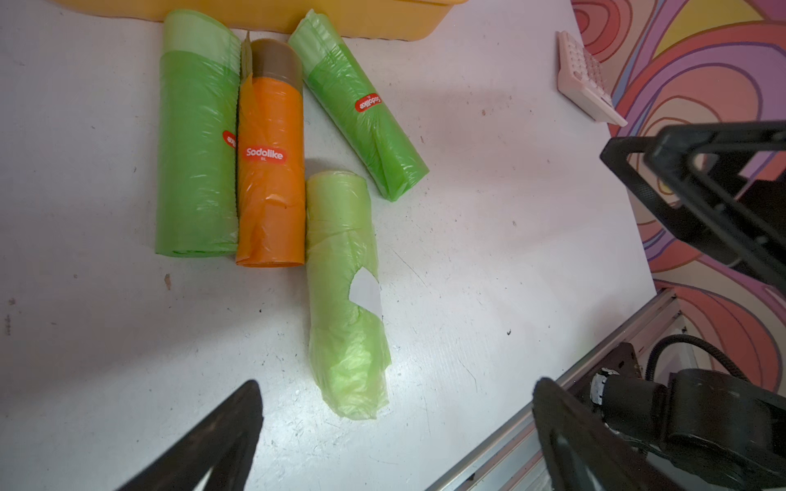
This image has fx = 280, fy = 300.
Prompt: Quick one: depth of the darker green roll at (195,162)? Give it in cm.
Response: 16.3 cm

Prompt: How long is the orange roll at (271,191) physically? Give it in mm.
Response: 148 mm

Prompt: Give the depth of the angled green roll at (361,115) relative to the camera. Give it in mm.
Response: 222 mm

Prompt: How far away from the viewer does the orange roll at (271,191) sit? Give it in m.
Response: 0.177 m

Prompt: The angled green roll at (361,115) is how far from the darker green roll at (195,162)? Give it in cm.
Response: 12.0 cm

